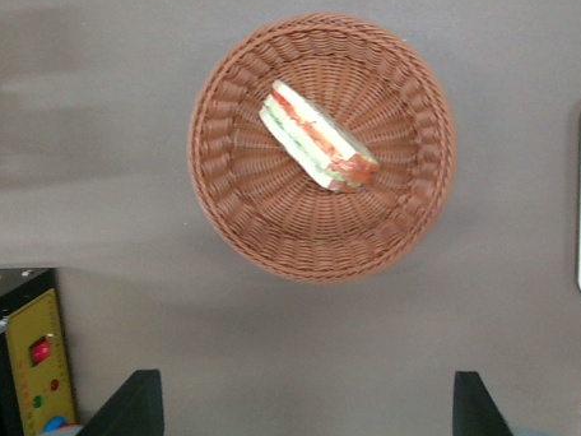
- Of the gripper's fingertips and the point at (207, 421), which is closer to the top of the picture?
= The gripper's fingertips
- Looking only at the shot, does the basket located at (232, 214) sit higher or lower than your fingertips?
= Higher
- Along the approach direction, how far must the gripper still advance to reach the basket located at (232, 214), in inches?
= 16.4
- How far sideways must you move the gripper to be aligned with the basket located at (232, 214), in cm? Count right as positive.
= -12.1
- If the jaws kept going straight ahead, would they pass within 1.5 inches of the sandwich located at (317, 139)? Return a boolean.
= False
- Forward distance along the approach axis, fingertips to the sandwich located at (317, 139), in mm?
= 339
